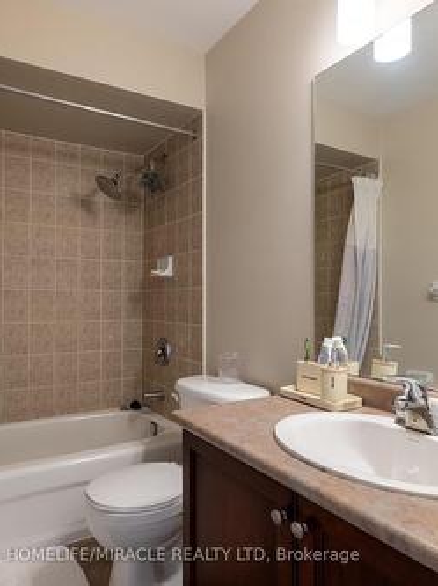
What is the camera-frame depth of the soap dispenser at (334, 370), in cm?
120.1
